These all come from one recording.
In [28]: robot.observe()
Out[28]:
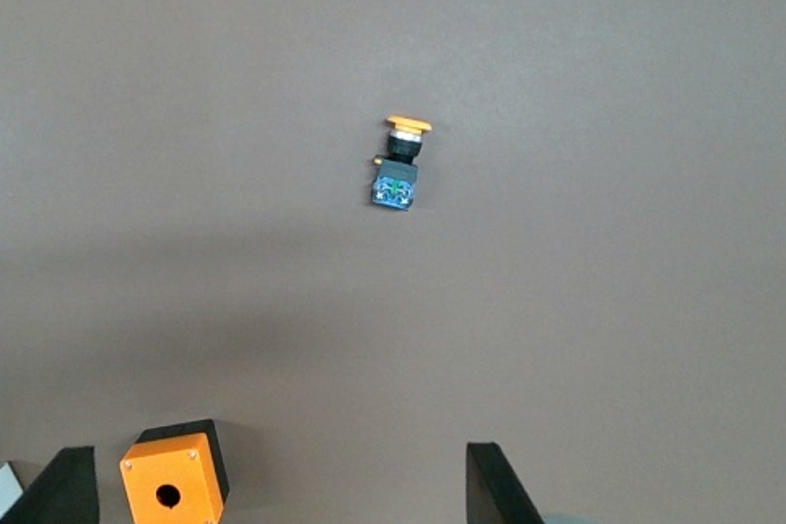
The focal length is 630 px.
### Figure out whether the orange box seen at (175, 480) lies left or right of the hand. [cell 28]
Going by the photo, left.

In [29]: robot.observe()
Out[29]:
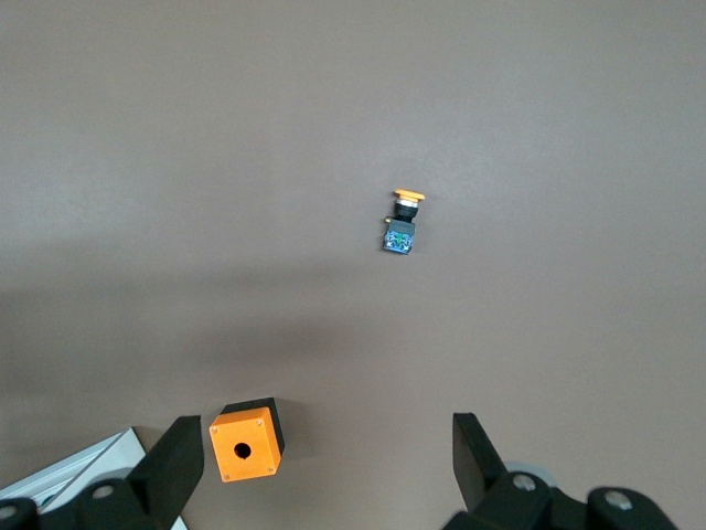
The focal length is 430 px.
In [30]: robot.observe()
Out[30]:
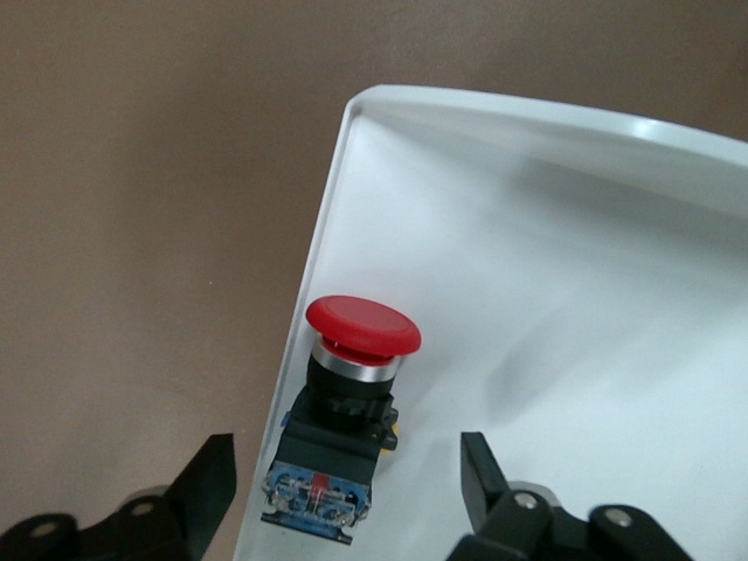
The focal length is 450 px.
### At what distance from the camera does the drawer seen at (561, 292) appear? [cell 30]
Around 0.178 m.

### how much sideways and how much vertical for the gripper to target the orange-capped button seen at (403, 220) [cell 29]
Translate 0.073 m to the right and 0.074 m up.

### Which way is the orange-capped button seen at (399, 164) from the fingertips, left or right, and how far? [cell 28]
It's 0.079 m to the right.

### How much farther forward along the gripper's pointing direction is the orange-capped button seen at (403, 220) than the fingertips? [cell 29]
It's 0.379 m.

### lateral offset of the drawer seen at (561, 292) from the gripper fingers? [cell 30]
0.084 m to the right, approximately.

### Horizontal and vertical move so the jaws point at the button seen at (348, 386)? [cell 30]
0.001 m to the right and 0.023 m up to line up with the button seen at (348, 386).

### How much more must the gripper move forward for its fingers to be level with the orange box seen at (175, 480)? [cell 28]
0.365 m or so.

